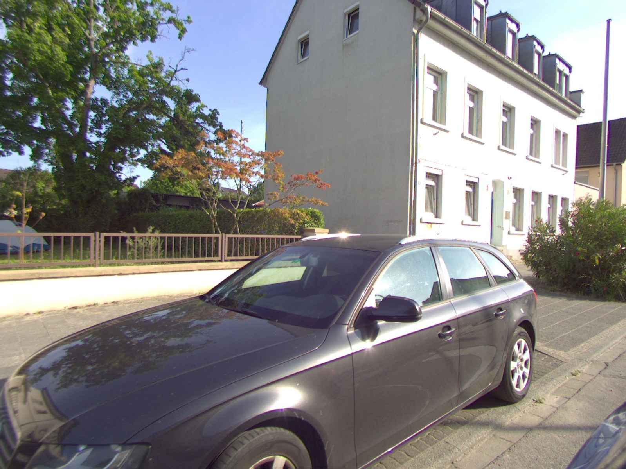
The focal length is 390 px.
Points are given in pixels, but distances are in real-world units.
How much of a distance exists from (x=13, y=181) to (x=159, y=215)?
11.1 meters

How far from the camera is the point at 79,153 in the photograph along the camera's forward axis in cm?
1657

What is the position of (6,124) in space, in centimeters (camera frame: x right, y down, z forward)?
(-1288, -442, 1588)

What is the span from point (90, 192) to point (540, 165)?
20727 millimetres

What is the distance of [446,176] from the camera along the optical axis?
519 inches

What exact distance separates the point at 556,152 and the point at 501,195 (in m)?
6.41

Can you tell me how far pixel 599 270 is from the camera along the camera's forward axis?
929 centimetres

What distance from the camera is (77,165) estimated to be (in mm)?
15765

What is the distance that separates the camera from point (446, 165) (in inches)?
519

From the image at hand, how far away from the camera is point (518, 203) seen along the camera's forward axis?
17571 mm

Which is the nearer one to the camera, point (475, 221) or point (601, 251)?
point (601, 251)

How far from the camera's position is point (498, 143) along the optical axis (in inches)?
610

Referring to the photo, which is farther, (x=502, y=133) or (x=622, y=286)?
(x=502, y=133)

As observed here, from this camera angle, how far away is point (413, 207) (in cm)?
1196

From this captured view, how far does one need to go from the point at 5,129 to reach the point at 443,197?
17.7m

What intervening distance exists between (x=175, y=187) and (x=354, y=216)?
19.7m

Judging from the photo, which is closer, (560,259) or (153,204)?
(560,259)

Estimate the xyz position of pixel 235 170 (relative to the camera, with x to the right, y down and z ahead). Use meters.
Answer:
(-1.86, -1.48, 9.25)

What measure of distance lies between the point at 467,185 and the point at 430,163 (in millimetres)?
2825

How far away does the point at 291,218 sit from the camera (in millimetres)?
9729

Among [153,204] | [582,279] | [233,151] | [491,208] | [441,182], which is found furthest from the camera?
[153,204]

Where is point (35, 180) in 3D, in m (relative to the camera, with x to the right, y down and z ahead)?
(-15.32, -2.88, 20.96)

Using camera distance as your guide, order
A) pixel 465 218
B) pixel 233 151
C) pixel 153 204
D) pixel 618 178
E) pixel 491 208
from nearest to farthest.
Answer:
pixel 233 151, pixel 465 218, pixel 491 208, pixel 153 204, pixel 618 178
